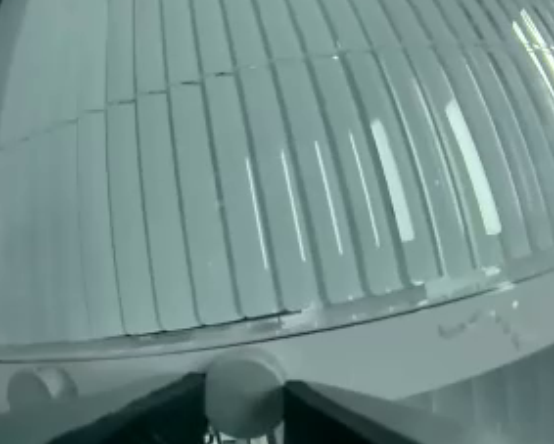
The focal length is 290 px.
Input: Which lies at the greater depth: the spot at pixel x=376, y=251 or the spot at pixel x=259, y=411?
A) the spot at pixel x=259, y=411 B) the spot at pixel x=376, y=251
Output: B)
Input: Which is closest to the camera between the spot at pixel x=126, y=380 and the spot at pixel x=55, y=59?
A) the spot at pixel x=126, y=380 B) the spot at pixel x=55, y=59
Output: A)
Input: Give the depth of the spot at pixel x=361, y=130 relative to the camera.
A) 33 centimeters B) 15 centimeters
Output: B)
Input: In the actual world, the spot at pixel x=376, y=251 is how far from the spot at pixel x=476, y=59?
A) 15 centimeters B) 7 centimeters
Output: A)
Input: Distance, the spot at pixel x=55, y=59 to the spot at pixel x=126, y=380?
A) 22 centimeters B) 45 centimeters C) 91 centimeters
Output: A)
